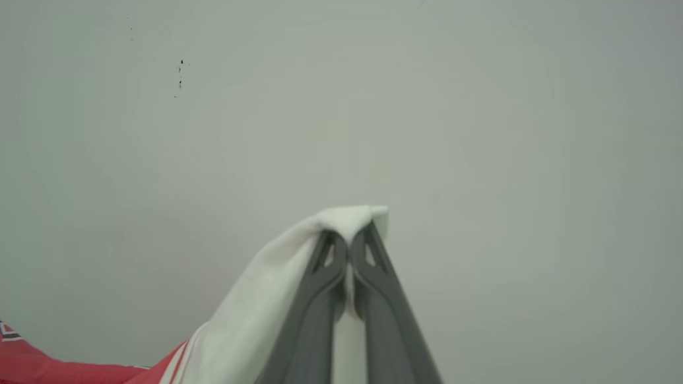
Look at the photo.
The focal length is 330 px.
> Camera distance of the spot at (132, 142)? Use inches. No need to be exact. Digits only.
19
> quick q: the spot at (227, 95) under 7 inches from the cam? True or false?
false
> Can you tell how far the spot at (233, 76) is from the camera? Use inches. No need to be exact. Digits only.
17
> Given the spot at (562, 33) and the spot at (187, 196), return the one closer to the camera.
spot at (562, 33)
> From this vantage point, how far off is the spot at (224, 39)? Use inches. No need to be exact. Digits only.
17
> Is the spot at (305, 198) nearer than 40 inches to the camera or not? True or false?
true
